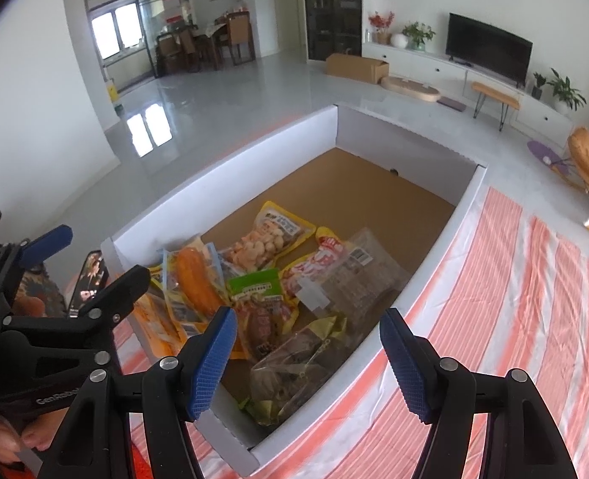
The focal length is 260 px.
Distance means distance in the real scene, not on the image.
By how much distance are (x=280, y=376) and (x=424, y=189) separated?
37.6 cm

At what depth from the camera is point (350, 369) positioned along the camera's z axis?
6.57 inches

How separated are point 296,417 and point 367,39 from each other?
3139 mm

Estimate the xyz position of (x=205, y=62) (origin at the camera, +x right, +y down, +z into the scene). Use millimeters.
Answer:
(-1393, -2710, 3189)

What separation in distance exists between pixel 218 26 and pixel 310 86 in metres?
1.988

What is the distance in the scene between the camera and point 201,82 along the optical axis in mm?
2837

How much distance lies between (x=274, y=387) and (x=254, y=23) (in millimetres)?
4295

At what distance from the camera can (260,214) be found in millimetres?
388

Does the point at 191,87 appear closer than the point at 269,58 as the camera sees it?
Yes

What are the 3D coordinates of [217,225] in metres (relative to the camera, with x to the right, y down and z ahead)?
(-0.118, -0.022, 0.391)

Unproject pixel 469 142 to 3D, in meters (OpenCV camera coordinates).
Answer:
(1.250, -0.707, 1.480)

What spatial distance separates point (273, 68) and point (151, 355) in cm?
345.0

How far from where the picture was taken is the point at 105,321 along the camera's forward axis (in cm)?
10.8

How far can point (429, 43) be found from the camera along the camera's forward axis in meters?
1.813

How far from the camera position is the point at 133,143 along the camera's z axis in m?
1.924

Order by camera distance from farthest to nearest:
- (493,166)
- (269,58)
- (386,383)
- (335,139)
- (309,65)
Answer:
(269,58) > (309,65) > (493,166) > (335,139) > (386,383)

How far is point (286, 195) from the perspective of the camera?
42.6cm

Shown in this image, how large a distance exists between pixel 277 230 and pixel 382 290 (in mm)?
162

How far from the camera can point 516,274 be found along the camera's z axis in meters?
0.291

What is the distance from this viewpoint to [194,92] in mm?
2563

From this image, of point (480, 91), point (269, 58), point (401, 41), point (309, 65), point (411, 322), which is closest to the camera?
point (411, 322)

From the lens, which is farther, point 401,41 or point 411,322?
point 401,41

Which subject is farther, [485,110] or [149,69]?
[149,69]
